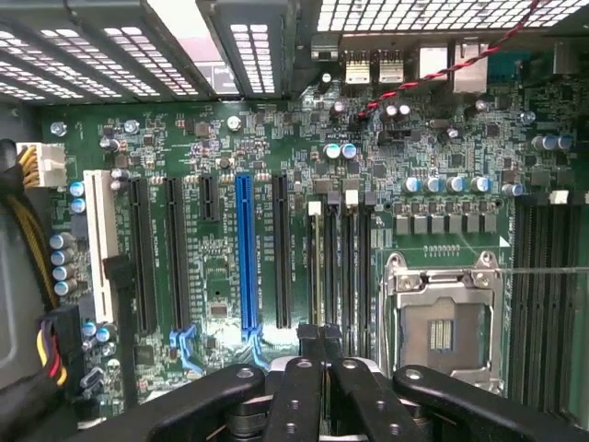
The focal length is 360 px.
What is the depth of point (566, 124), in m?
0.21
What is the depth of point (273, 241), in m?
0.21
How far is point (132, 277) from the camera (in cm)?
21.2
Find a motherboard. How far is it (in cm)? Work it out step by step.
Position in the image: (262, 218)
Endpoints: (55, 259), (514, 230)
Size in pixels = √((514 - 55)² + (259 - 230)²) = 460 px
Real size ≈ 27.2 cm
Depth = focal length × real size / size in pixels = 360 × 27.2 / 460 = 21.3 cm
